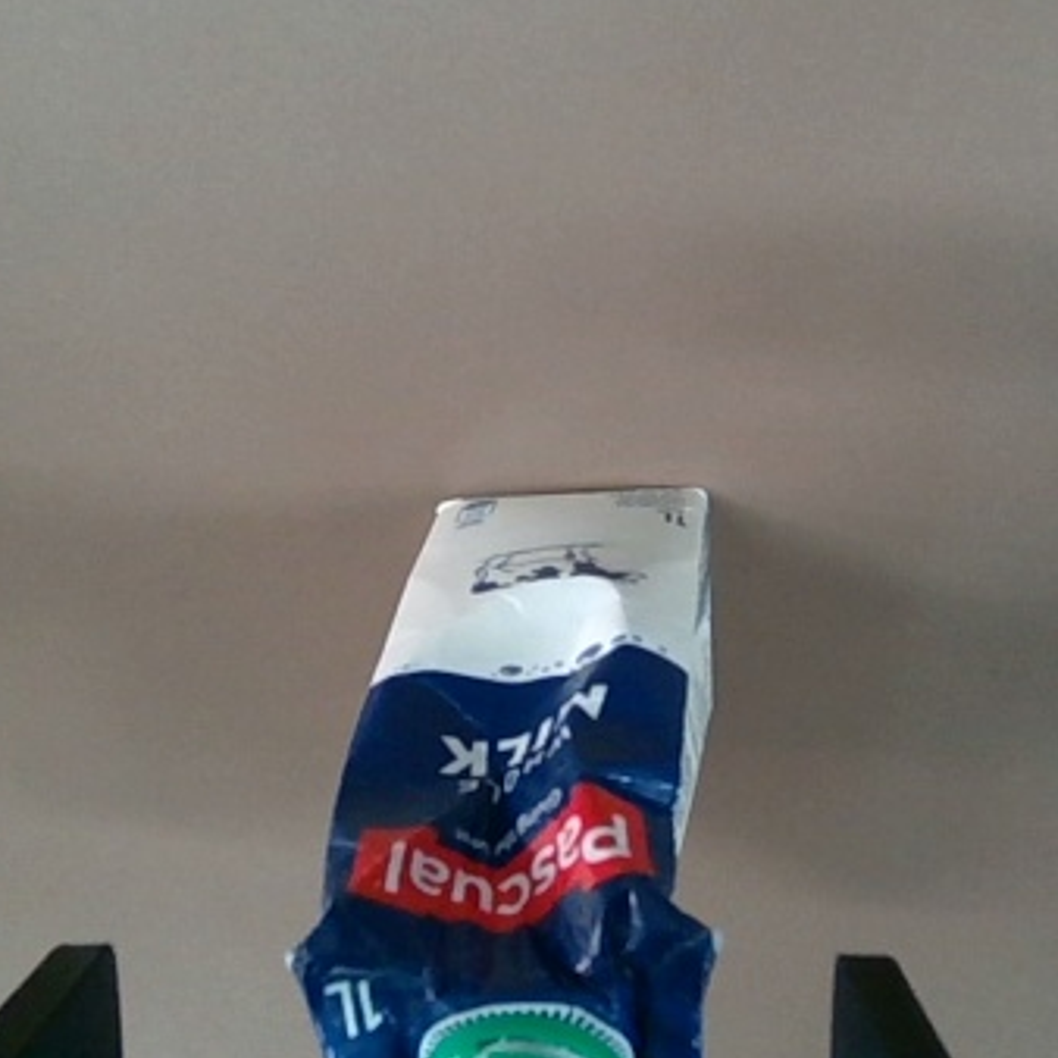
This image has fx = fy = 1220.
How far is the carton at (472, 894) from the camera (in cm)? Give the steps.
Actual size ≈ 5.2 cm
Edges: (325, 899), (675, 889)
Size in pixels = √((675 − 325)² + (899 − 889)²) = 350 px
Depth = focal length × actual size ÷ size in pixels = 1220 × 5.2 ÷ 350 = 18.1 cm
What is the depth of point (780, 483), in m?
0.330
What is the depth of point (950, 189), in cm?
29.8
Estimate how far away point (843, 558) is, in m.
0.337
